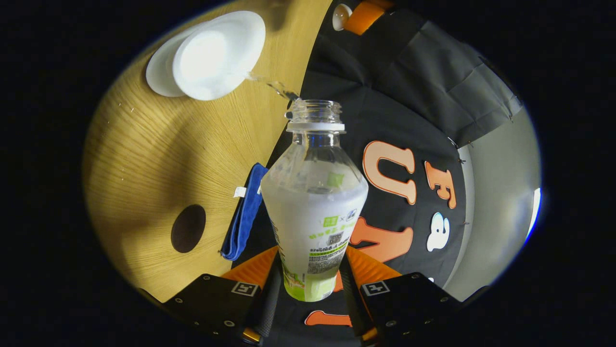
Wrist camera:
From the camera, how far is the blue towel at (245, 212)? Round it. Roughly 41 cm
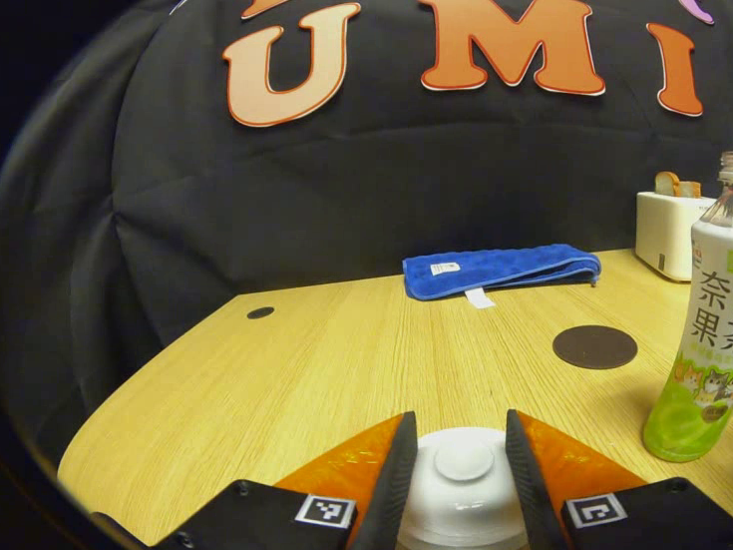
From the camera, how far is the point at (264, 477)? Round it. Roughly 20 cm
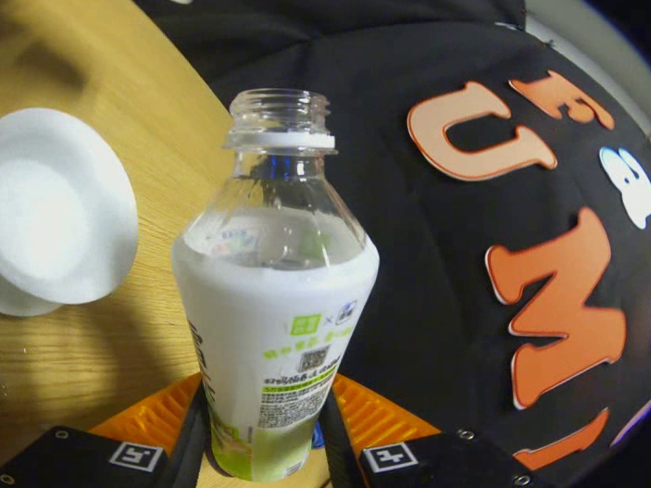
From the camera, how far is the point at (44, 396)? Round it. Roughly 8 cm
